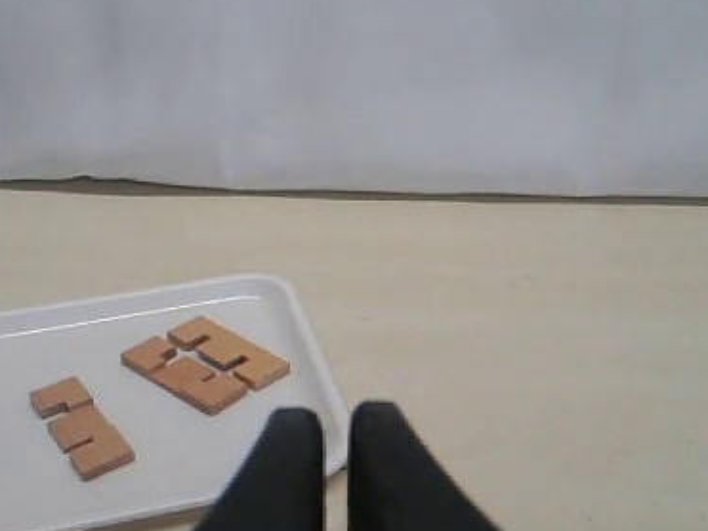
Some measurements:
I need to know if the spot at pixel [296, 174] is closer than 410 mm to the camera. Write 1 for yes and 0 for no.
0
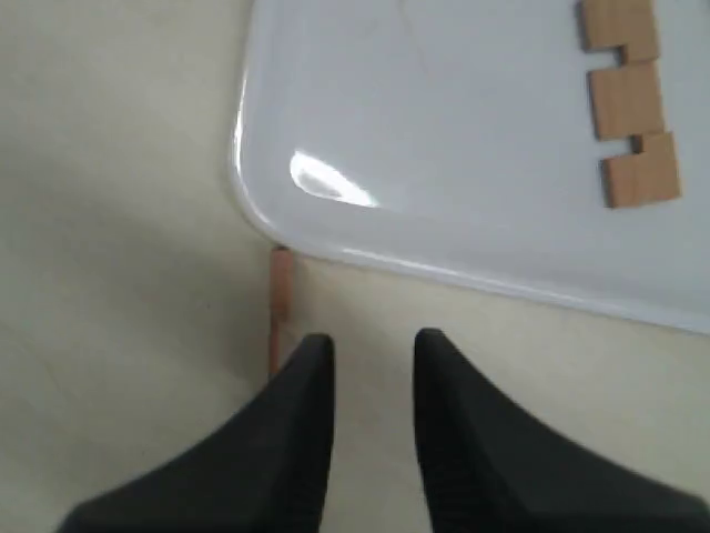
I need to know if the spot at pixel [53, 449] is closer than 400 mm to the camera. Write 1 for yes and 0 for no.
1
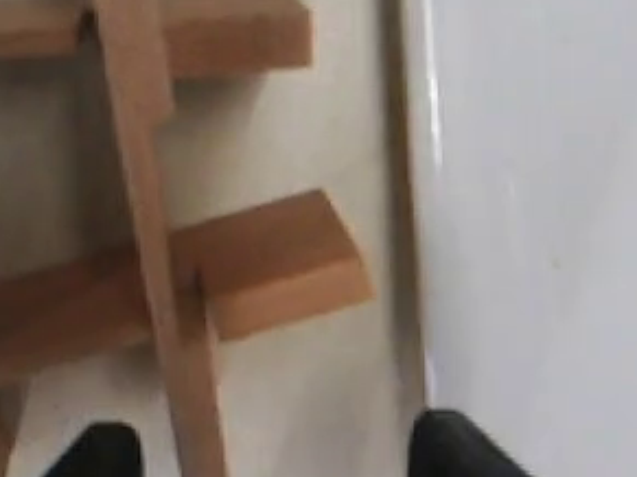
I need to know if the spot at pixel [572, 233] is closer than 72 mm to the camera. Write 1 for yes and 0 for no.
0
